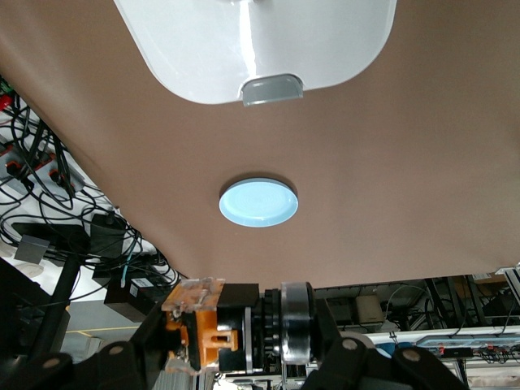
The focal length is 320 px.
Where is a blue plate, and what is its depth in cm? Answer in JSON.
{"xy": [258, 203], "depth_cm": 76.5}
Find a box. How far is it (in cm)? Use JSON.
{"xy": [244, 48], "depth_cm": 29.8}
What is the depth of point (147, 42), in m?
0.292
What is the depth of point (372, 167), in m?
0.677
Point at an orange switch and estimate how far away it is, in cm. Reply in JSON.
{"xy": [203, 327], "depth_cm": 12.6}
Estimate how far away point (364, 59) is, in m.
0.312
